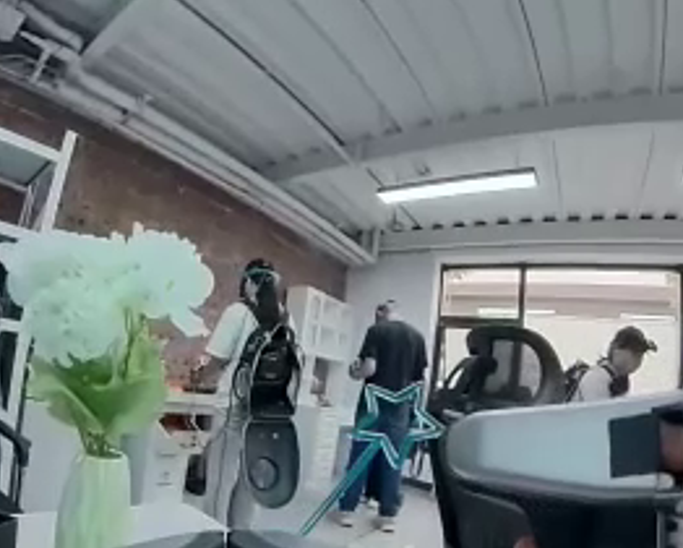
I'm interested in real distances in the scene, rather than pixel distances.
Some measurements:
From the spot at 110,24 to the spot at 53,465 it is 2.3 meters.
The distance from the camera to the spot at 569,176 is 3.2 meters.
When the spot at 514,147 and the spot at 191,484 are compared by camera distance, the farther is the spot at 514,147.
